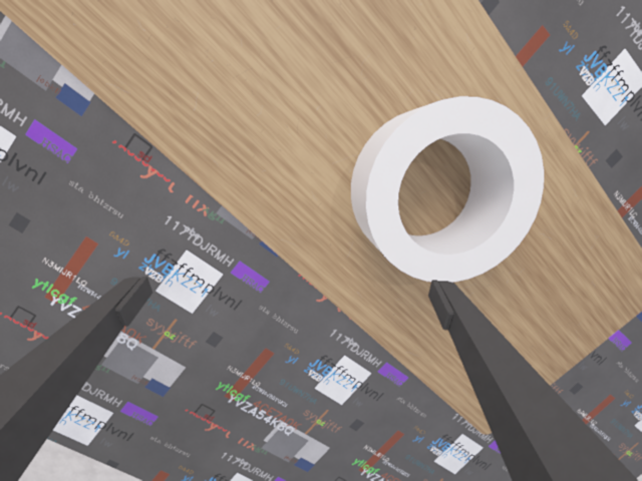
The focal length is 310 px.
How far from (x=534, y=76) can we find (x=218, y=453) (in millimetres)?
412

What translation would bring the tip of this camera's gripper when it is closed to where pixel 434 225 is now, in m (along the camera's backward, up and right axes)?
(-0.148, 0.027, 0.102)

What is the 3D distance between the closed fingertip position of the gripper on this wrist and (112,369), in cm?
24.1

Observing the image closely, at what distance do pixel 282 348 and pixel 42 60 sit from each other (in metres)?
0.260

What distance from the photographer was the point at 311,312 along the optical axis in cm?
26.1

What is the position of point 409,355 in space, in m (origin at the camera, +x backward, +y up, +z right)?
(-0.281, -0.104, 0.080)

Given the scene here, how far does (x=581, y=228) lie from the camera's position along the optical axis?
0.867 ft

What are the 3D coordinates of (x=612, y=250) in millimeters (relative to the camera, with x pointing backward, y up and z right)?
(-273, -8, 257)

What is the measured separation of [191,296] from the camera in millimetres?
246

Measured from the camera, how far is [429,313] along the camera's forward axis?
0.271 m

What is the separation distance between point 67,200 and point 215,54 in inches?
5.67

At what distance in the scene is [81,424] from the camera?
26.7cm

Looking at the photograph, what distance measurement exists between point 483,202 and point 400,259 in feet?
0.269

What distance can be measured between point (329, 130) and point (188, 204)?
116 millimetres

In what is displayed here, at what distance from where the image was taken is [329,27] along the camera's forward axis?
20.4 cm

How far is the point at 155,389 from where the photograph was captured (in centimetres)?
26.5

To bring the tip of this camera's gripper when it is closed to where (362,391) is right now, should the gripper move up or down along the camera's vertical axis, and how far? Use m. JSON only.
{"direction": "down", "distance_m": 0.125}

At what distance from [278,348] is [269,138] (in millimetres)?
171

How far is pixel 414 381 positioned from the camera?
292 millimetres

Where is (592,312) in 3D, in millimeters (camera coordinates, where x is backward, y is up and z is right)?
(-289, -67, 253)

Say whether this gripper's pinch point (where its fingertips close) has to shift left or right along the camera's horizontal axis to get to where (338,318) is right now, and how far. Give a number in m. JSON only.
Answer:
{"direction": "right", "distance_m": 0.025}

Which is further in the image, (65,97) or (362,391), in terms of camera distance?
(362,391)

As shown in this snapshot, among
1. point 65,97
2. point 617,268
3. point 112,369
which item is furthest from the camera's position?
point 617,268

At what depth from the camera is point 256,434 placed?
11.38 inches

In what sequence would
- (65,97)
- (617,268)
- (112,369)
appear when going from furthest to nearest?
(617,268)
(112,369)
(65,97)

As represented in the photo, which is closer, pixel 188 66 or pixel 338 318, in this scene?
pixel 188 66
